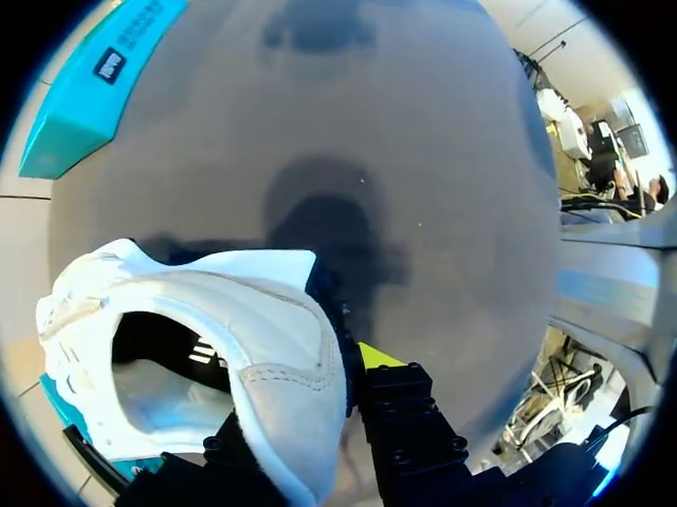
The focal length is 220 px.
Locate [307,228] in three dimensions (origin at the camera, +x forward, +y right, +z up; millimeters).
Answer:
(184, -24, 25)

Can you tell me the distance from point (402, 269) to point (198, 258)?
0.615 ft

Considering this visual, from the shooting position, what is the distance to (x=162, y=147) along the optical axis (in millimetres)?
166

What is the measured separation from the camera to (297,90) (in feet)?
0.557

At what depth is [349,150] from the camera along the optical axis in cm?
17.9

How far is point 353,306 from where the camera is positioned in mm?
192

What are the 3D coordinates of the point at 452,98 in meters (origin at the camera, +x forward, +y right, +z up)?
(0.177, 0.129, 0.179)

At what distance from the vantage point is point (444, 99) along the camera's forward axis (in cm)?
17.7

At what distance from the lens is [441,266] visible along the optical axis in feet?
0.635

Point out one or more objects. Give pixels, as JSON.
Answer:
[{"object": "white shoe", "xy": [244, 318]}]

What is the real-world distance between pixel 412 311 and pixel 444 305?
1.41 inches

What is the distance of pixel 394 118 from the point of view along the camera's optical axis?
0.177 metres

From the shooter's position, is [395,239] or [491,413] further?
[491,413]

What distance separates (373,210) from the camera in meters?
0.185

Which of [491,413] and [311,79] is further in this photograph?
[491,413]

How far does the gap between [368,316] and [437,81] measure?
0.876ft

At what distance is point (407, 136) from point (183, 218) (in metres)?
0.227
